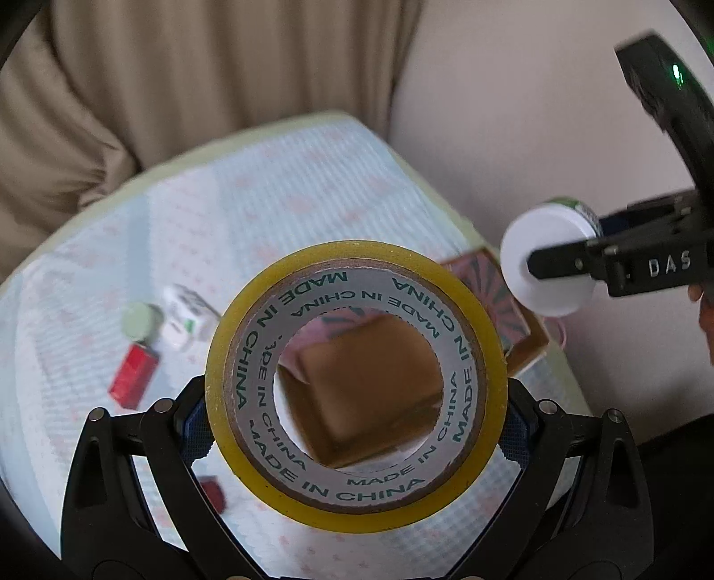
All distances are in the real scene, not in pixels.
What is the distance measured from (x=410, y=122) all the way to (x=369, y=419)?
0.805 metres

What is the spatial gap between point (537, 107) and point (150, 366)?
2.727 ft

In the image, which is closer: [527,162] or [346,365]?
[346,365]

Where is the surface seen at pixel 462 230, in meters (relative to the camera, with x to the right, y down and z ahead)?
(0.202, -0.084, 0.497)

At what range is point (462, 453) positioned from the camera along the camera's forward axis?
0.065 m

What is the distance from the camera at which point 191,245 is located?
1.456ft

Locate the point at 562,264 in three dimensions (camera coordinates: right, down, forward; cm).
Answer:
(10.3, -0.5, 10.9)

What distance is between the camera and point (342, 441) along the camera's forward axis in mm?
303

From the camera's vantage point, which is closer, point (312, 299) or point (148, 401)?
point (312, 299)

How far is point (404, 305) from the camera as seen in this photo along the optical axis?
97mm

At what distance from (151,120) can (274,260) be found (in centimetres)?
56.5

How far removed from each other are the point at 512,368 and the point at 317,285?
0.295 metres

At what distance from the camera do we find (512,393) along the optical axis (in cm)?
7.6

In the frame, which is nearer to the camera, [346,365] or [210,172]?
[346,365]

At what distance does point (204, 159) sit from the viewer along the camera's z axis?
1.853 feet

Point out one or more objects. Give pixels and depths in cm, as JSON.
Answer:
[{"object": "yellow tape roll", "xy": [480, 332], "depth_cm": 8.1}, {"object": "brown cardboard box", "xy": [371, 388], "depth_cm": 34.4}]

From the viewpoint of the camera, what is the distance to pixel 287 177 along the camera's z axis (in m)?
0.538

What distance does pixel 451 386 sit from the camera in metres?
0.089
